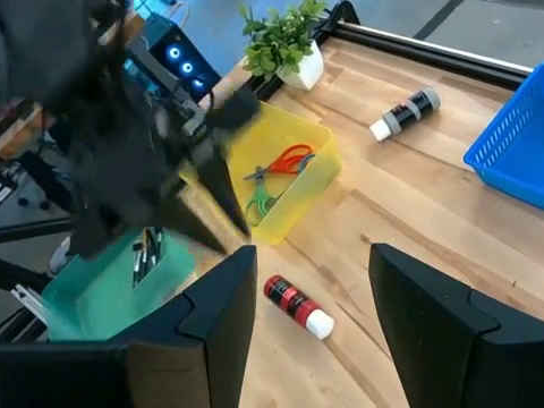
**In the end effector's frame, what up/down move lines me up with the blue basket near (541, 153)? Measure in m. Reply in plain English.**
You'd move 0.041 m down.

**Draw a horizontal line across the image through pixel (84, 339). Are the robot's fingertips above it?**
Yes.

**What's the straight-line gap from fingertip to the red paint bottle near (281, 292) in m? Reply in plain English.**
Something like 0.365 m.

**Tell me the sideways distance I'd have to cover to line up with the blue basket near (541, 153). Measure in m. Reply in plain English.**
Estimate: 0.283 m right.

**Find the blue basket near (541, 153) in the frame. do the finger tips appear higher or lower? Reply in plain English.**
In the frame, the finger tips appear lower than the blue basket near (541, 153).

